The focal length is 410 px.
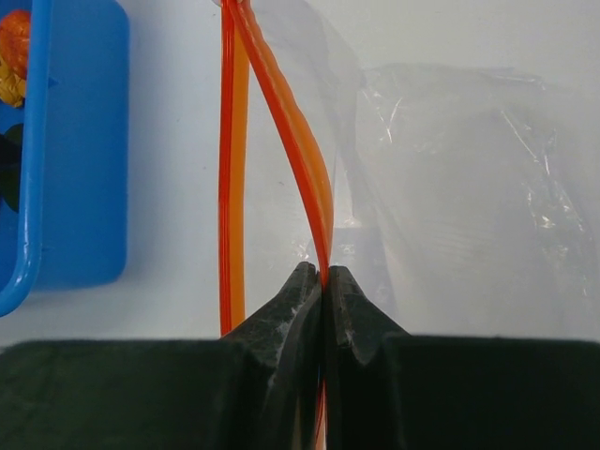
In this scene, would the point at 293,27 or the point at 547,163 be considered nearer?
the point at 547,163

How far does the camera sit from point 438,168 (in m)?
0.328

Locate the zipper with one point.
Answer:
[296, 141]

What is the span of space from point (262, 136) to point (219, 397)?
0.376 meters

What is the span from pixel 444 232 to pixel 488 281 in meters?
0.051

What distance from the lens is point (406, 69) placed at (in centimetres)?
35.3

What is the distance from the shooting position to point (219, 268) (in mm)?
394

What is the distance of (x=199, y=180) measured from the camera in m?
0.421

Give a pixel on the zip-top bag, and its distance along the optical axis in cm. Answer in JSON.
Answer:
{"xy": [460, 187], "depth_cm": 31.8}

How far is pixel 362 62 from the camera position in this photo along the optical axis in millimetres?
371

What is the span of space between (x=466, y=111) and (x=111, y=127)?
1.169 ft

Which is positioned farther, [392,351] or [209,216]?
[209,216]

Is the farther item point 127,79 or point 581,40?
point 127,79

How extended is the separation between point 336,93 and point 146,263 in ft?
0.844

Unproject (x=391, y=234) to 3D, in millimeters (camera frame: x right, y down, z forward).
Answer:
(77, 8, 334)

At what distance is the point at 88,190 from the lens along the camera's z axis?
39.5 cm

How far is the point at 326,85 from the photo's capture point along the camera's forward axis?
0.377 meters

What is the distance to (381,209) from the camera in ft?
1.119

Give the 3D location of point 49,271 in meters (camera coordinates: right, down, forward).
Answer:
(-0.203, 0.038, 0.342)
